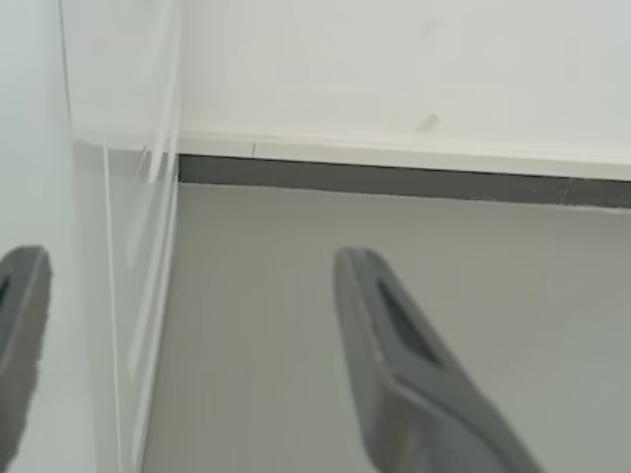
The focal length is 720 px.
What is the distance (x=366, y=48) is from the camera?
33.68 inches

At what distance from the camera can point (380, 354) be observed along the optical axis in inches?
3.67

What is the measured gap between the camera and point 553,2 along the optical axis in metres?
0.83

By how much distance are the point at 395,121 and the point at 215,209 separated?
249 mm

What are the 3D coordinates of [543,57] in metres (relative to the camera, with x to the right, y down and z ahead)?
(0.255, -0.206, 0.873)

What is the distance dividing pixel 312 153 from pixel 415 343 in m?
0.84

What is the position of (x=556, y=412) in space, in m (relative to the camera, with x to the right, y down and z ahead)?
(0.221, 0.165, 0.723)

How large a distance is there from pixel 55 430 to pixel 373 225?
64.5 centimetres

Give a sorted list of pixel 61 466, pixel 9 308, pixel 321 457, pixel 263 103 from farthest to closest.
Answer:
pixel 263 103 → pixel 321 457 → pixel 61 466 → pixel 9 308

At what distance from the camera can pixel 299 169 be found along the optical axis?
3.128 ft

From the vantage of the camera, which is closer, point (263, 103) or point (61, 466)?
point (61, 466)

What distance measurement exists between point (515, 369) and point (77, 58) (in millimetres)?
632

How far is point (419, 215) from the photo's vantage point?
37.58 inches

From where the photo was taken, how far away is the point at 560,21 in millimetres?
849

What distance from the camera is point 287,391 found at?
2.291ft

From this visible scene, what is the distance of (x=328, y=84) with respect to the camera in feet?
2.89

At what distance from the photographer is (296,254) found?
0.86 meters

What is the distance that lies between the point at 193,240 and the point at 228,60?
0.729ft

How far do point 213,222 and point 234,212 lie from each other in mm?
34

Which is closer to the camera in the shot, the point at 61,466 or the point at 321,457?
the point at 61,466

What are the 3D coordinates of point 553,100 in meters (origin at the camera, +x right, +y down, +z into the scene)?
(0.275, -0.161, 0.906)

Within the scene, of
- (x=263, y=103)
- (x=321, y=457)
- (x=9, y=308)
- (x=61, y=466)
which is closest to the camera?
(x=9, y=308)
